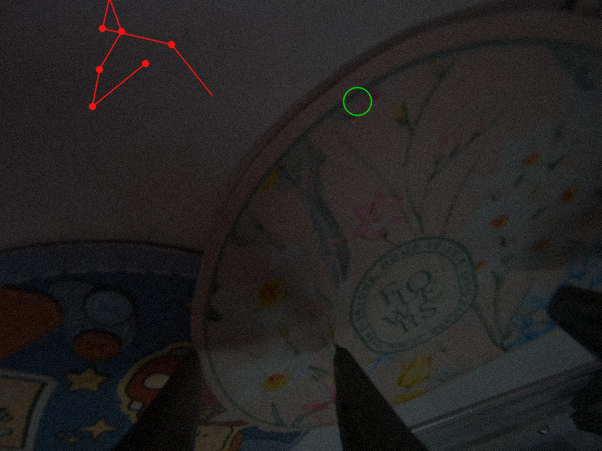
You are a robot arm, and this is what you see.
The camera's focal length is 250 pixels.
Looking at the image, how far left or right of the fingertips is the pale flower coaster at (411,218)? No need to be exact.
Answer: right 0.05 m
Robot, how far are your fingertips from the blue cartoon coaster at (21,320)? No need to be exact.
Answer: 0.08 m
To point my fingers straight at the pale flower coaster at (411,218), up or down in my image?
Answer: up
